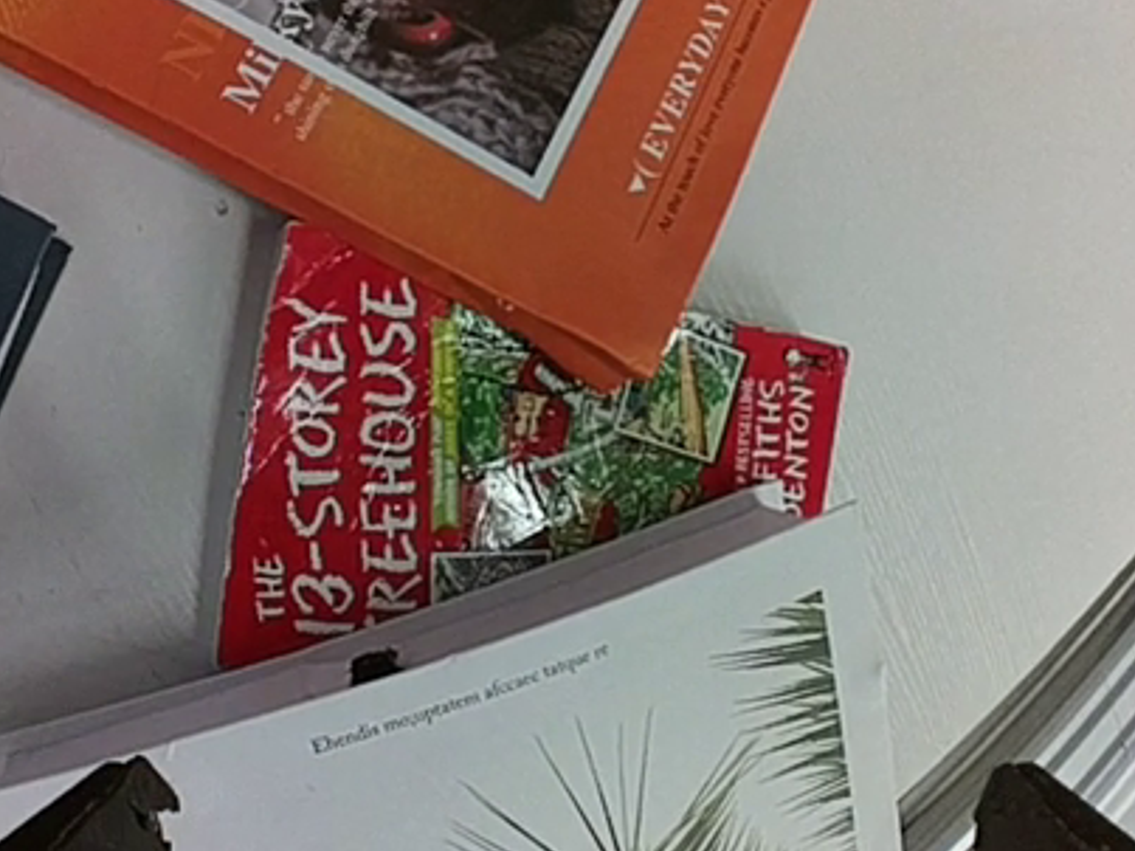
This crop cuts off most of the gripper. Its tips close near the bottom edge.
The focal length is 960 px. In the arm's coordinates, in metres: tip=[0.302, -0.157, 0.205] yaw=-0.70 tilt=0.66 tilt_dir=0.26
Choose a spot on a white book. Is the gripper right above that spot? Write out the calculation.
White book: pixel (612, 804)
Going straight down, the gripper lands at: (315, 570)
Error right in the image ≈ 0.077 m
Error up in the image ≈ -0.066 m
Image right, in the arm's axes = (cos(yaw), sin(yaw)) = (cos(-0.70), sin(-0.70)) = (0.765, -0.644)
Image up, in the arm's axes = (-sin(yaw), cos(yaw)) = (0.644, 0.765)
Move = error right × image right + error up × image up = 0.077 × (0.765, -0.644) + (-0.066) × (0.644, 0.765) = (0.016, -0.100) m
New position = tip + move = (0.302, -0.157) + (0.016, -0.100) = (0.318, -0.257) m
Length of the move = √(0.016² + (-0.100)²) = 0.101 m
Lined up (within 0.02 m)? 0.101 ≥ 0.02, so no
